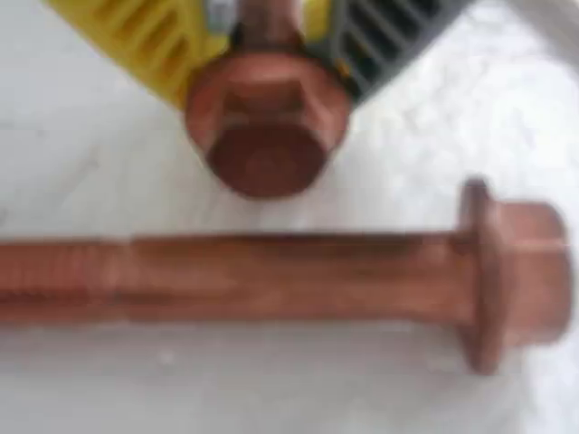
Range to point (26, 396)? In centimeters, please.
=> I'd say 13.9 cm.
